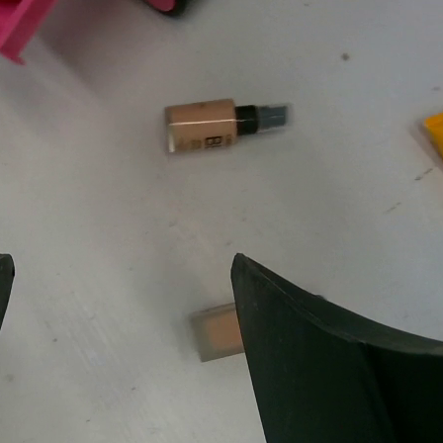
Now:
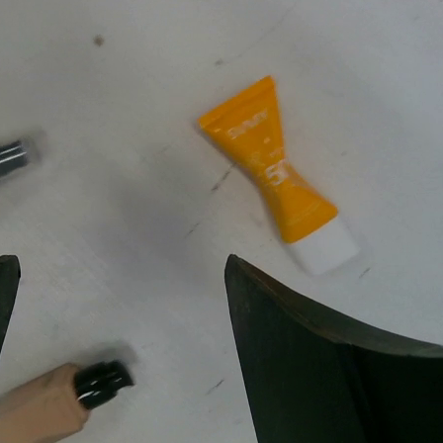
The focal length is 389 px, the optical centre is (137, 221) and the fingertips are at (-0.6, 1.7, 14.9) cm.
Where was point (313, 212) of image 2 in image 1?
out of view
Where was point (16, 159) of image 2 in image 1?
[277, 119]
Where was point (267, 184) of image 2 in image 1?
out of view
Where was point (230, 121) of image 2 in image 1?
out of view
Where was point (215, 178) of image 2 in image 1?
[420, 171]
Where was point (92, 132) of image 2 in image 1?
[328, 117]
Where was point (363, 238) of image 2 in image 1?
out of view
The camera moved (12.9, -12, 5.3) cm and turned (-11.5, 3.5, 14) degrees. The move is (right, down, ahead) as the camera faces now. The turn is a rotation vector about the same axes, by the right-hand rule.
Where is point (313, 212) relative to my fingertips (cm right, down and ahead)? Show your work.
Same point in image 1: out of view, so can't triangulate
Depth by eye ≈ 21.1 cm
Right of the camera = (x − centre x) × depth ÷ focal length = (313 − 137) × 21.1 ÷ 389 = 9.5 cm
Down from the camera = (y − centre y) × depth ÷ focal length = (212 − 221) × 21.1 ÷ 389 = -0.5 cm
Offset = (right, down, depth) − fingertips = (9.5, -0.5, 21.1) − (-0.6, 1.7, 14.9) = (10.1, -2.2, 6.2) cm
Would closing now pinch that exact spot? no
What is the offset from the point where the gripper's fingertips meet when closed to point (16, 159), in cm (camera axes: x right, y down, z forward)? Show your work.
Same point in image 1: (277, 119)
Lens distortion: small
Without the rotation = (277, 119) rotated by (11.5, -3.5, -14) degrees = (221, 2)
Disparity in x = 221 − 16 = 205 px
Pixels from centre = 221 − 137 = 84 px
Depth = (focal length × move right − pixels from centre × move ahead) ÷ disparity = (389 × 12.9 − 84 × 5.3) ÷ 205 = (5018.1 − 445.2) ÷ 205 = 4572.9 ÷ 205 = 22.3 cm
Right of the camera = (x − centre x) × depth ÷ focal length = (16 − 137) × 22.3 ÷ 389 = -6.9 cm
Down from the camera = (y − centre y) × depth ÷ focal length = (159 − 221) × 22.3 ÷ 389 = -3.6 cm
Offset = (right, down, depth) − fingertips = (-6.9, -3.6, 22.3) − (-0.6, 1.7, 14.9) = (-6.3, -5.3, 7.4) cm
Would closing now pinch that exact spot? no
